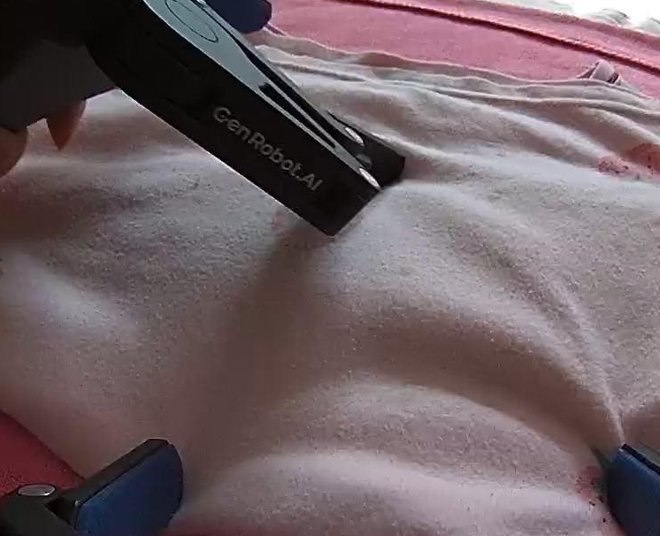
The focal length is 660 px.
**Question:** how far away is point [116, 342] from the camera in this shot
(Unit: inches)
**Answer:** about 6.6 in

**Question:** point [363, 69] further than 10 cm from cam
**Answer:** yes

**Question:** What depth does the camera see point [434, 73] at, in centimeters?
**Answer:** about 29.1 cm

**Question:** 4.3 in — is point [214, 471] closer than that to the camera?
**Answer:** no

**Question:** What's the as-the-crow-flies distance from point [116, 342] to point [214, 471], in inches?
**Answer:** about 1.9 in

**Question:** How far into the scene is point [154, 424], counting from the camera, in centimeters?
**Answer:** about 15.1 cm

